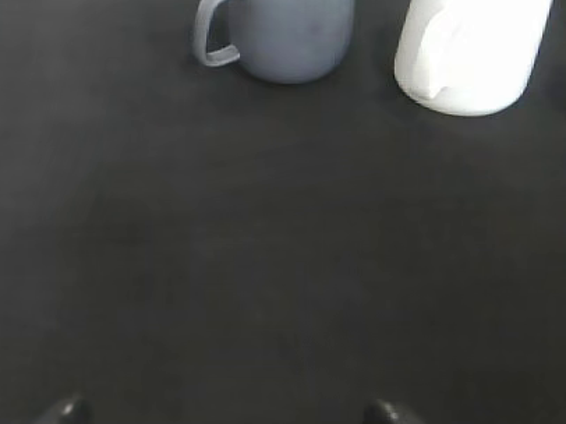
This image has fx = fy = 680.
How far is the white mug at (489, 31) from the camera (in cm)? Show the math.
Actual size ≈ 8.7 cm
Opposite edges: (408, 8), (538, 45)
Size in the image = √((538 − 408)² + (45 − 8)²) = 135 px
Distance from the camera = focal length × actual size / size in the image = 680 × 8.7 / 135 = 43.8 cm
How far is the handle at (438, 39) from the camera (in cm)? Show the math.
Actual size ≈ 5.9 cm
Opposite edges: (424, 98), (447, 7)
Size in the image = √((447 − 424)² + (98 − 7)²) = 94 px
Distance from the camera = focal length × actual size / size in the image = 680 × 5.9 / 94 = 42.7 cm
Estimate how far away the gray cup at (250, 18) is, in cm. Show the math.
Actual size ≈ 10.9 cm
Opposite edges: (195, 18), (353, 18)
Size in the image = 353 − 195 = 158 px
Distance from the camera = focal length × actual size / size in the image = 680 × 10.9 / 158 = 46.9 cm
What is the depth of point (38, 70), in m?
0.516
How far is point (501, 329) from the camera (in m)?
0.348
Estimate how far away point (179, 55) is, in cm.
52.9
